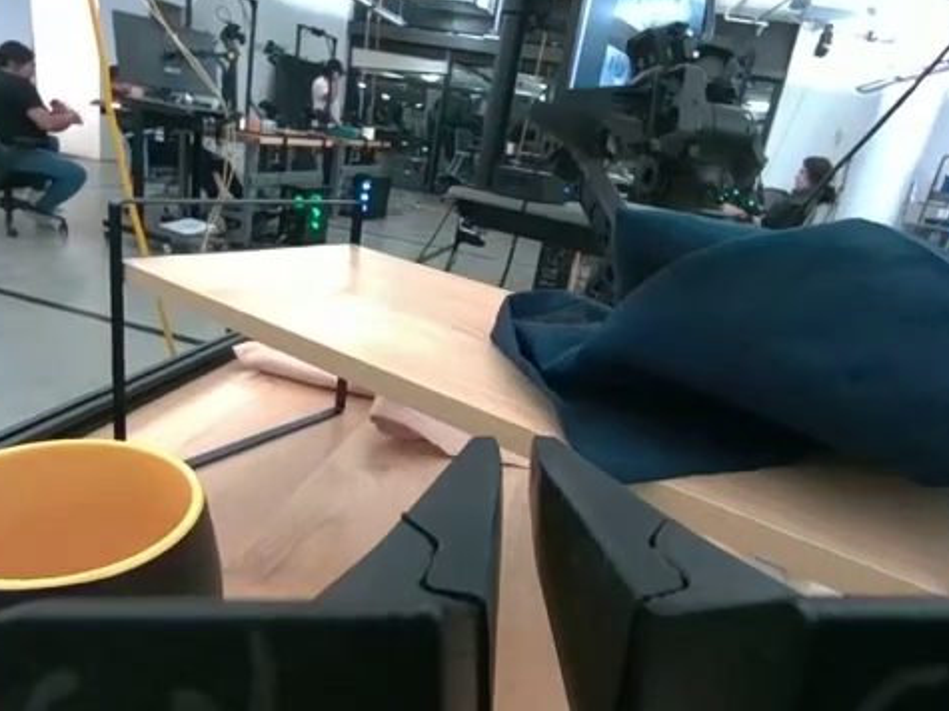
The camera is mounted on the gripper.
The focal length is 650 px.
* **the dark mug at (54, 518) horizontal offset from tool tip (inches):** left 6
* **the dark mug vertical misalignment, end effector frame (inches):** down 3
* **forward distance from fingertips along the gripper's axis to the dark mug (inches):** 4
